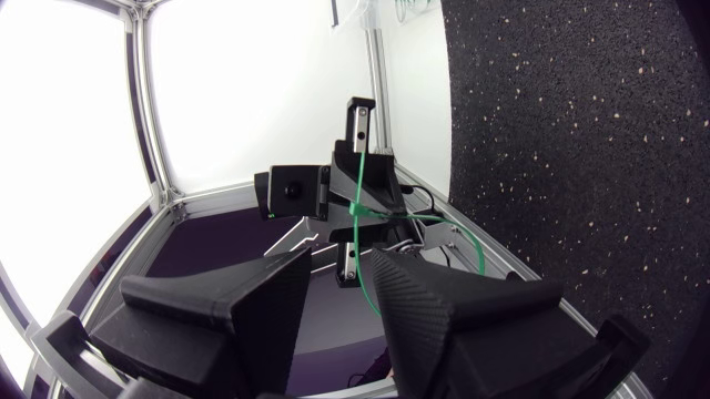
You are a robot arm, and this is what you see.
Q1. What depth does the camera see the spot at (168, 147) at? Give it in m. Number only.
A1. 0.685

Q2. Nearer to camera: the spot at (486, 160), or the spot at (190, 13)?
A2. spot at (486, 160)

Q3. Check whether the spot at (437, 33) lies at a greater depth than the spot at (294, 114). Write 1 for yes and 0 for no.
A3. 0

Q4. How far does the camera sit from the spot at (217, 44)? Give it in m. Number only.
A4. 0.613

